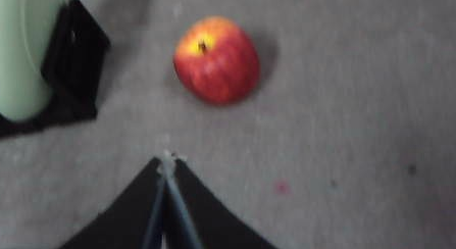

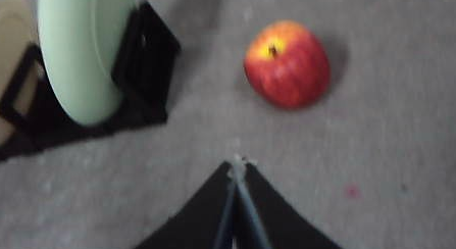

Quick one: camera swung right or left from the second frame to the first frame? right
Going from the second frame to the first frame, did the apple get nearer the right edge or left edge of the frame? left edge
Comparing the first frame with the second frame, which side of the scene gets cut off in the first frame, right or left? left
